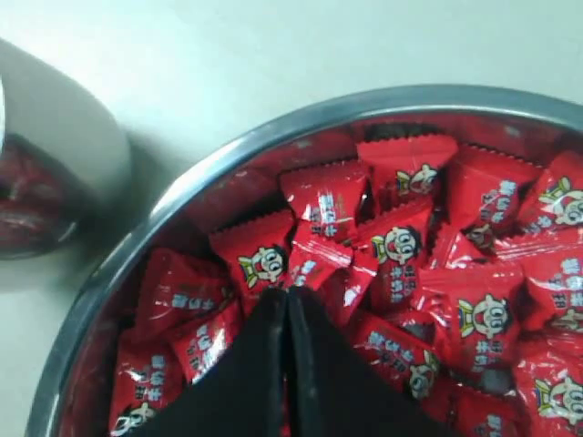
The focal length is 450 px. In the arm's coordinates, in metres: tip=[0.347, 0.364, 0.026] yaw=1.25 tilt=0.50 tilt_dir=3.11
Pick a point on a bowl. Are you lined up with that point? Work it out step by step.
Bowl: at (231, 187)
Spot straight below the gripper: (304, 303)
Gap right in the image ≈ -0.020 m
Gap up in the image ≈ 0.038 m
Image right, in the arm's axes = (cos(yaw), sin(yaw)) = (cos(1.25), sin(1.25)) = (0.315, 0.949)
Image up, in the arm's axes = (-sin(yaw), cos(yaw)) = (-0.949, 0.315)
Move = gap right × image right + gap up × image up = -0.020 × (0.315, 0.949) + 0.038 × (-0.949, 0.315) = (-0.042, -0.007) m
New position = tip + move = (0.347, 0.364) + (-0.042, -0.007) = (0.305, 0.357) m
Length of the move = √((-0.042)² + (-0.007)²) = 0.043 m
Lined up (within 0.02 m)? 0.043 ≥ 0.02, so no
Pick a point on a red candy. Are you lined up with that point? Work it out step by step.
Red candy: at (324, 193)
Spot straight below the gripper: (304, 303)
Gap right in the image ≈ 0.009 m
Gap up in the image ≈ 0.037 m
Image right, in the arm's axes = (cos(yaw), sin(yaw)) = (cos(1.25), sin(1.25)) = (0.315, 0.949)
Image up, in the arm's axes = (-sin(yaw), cos(yaw)) = (-0.949, 0.315)
Move = gap right × image right + gap up × image up = 0.009 × (0.315, 0.949) + 0.037 × (-0.949, 0.315) = (-0.032, 0.020) m
New position = tip + move = (0.347, 0.364) + (-0.032, 0.020) = (0.315, 0.384) m
Length of the move = √((-0.032)² + 0.020²) = 0.038 m
Lined up (within 0.02 m)? 0.038 ≥ 0.02, so no
